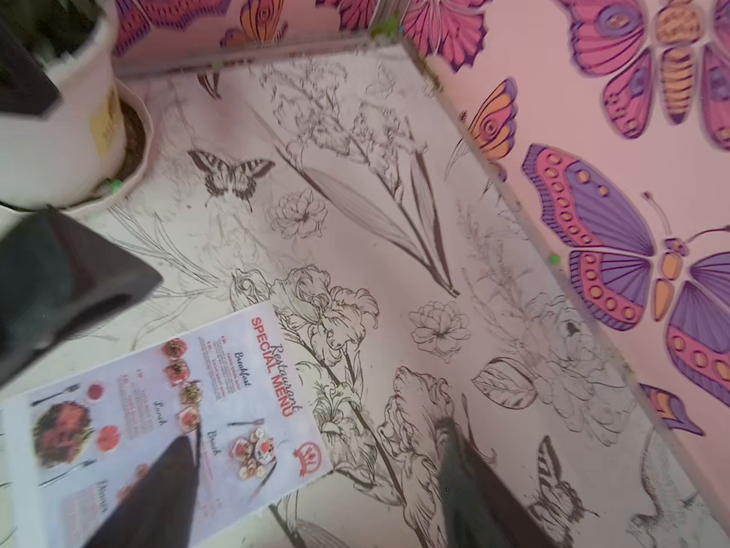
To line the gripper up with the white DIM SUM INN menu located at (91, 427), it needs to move seven inches to the left.
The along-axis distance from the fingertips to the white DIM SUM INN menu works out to five inches.
